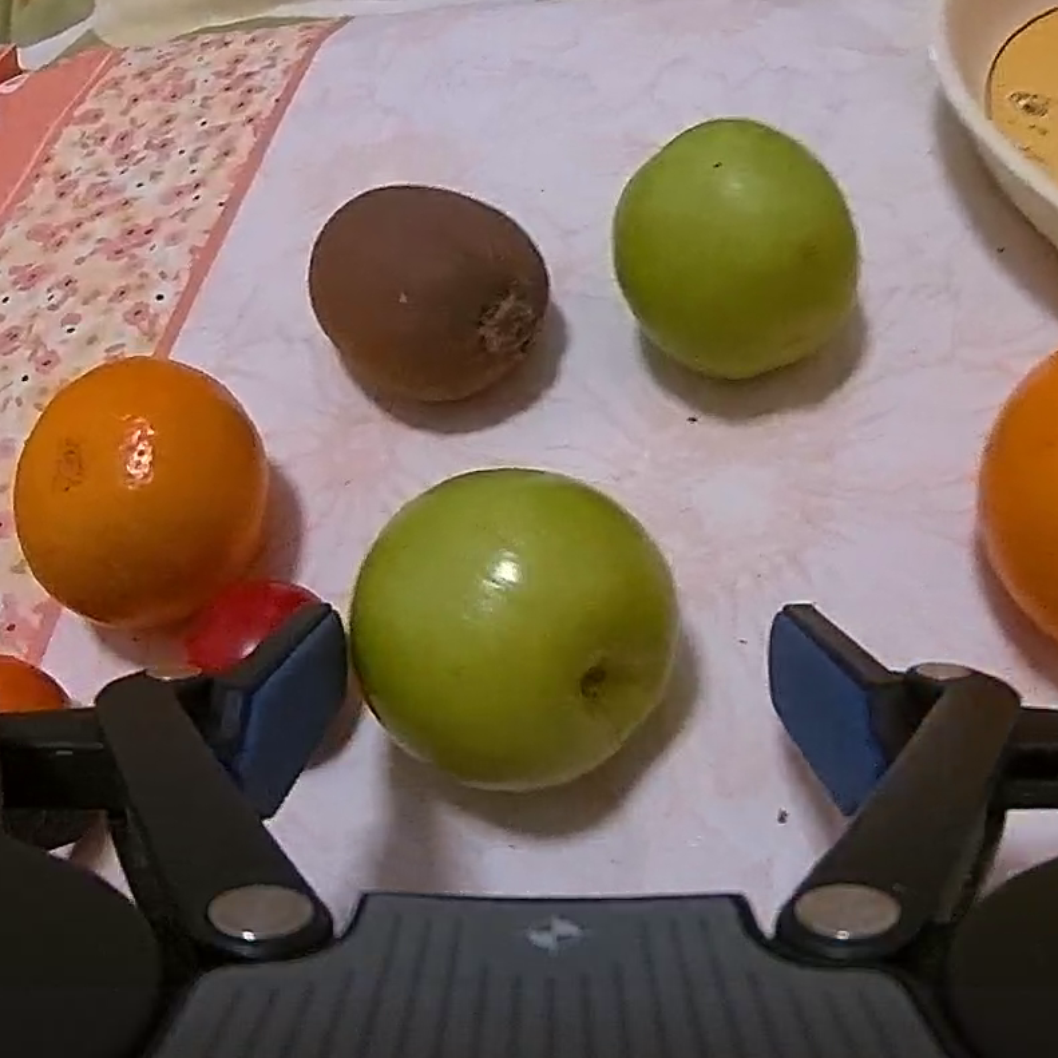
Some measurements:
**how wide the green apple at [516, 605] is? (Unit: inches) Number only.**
2.0

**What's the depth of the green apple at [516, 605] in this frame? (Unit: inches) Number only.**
5.6

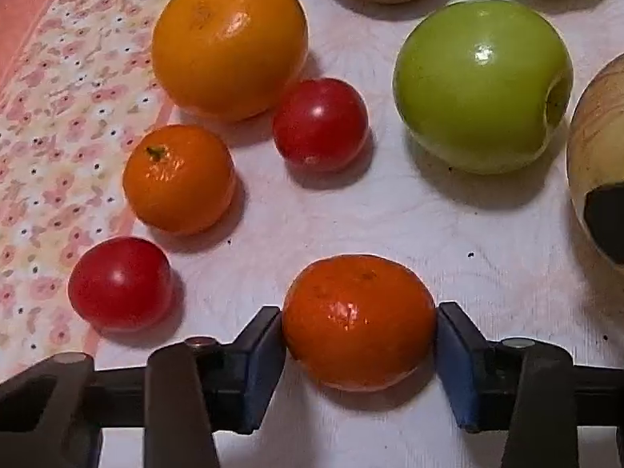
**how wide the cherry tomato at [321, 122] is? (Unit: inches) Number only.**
1.2

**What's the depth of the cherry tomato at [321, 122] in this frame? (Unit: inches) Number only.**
7.3

